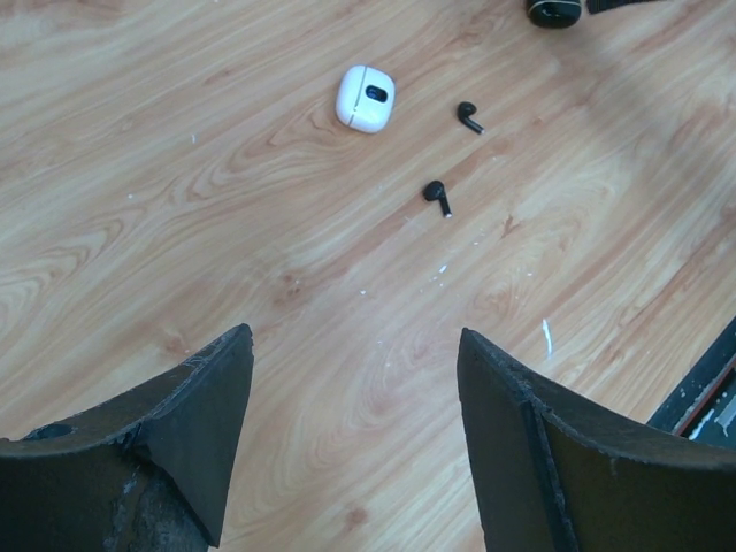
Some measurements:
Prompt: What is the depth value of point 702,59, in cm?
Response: Point 702,59 appears at a camera distance of 53.9 cm.

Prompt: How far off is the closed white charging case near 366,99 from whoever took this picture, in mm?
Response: The closed white charging case near 366,99 lies at roughly 396 mm from the camera.

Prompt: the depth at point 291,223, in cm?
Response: The range from the camera to point 291,223 is 38.3 cm.

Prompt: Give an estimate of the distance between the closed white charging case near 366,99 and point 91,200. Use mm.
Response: The 3D distance between the closed white charging case near 366,99 and point 91,200 comes to 219 mm.

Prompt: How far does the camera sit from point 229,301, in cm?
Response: In camera coordinates, point 229,301 has a depth of 35.8 cm.

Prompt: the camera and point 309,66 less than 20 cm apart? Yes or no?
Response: No

